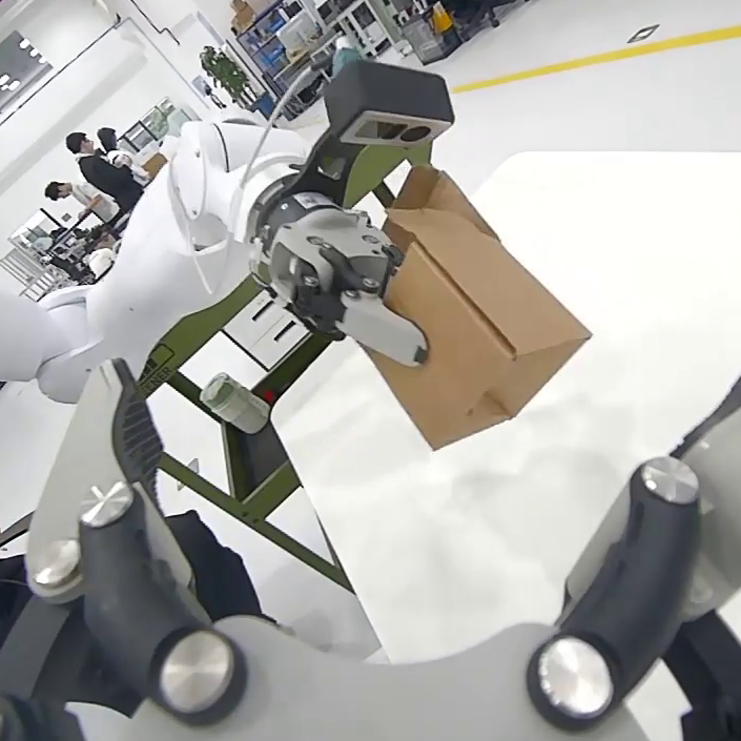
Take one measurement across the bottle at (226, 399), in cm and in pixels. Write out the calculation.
Actual size: about 14.5 cm
Edge pixels: (206, 385), (265, 425)
Size in pixels = sqrt((265 - 206)^2 + (425 - 385)^2) = 71 px
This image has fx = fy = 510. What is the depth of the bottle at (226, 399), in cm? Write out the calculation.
Depth = focal length * actual size / size in pixels = 510 * 14.5 / 71 = 104.2 cm
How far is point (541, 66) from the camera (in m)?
3.27
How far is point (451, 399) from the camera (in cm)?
26.1
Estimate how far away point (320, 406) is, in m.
0.73
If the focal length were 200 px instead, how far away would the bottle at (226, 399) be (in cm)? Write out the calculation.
Depth = focal length * actual size / size in pixels = 200 * 14.5 / 71 = 40.8 cm
